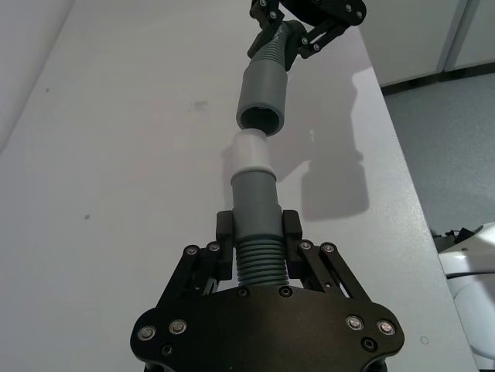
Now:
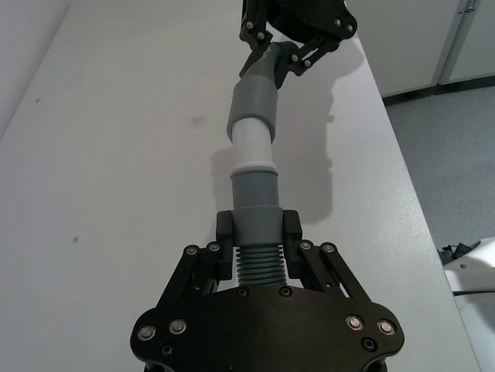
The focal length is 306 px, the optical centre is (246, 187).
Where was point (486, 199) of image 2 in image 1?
[491, 185]
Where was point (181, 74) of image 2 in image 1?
[186, 63]
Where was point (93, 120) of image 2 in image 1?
[103, 109]
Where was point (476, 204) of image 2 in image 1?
[480, 191]
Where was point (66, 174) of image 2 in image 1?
[78, 161]
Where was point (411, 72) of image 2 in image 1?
[416, 59]
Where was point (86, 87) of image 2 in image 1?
[94, 79]
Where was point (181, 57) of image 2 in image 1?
[185, 47]
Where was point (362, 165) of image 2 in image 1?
[360, 146]
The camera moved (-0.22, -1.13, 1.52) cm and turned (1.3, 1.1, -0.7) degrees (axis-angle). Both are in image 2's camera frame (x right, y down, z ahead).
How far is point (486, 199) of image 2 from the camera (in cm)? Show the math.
Match in image 1: (491, 185)
Lens distortion: small
With the camera's turn undone = (491, 185) rotated by (-1.3, -1.1, 0.7) degrees = (482, 195)
Shift in x = 482 - 486 = -4 px, too small to triangulate
Depth by eye ≈ 87.6 cm
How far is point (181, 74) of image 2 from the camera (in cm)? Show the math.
Match in image 1: (186, 63)
Lens distortion: small
With the camera's turn undone = (186, 63) rotated by (-1.3, -1.1, 0.7) degrees = (182, 70)
Shift in y = 70 - 74 = -4 px, too small to triangulate
Depth by eye ≈ 41.7 cm
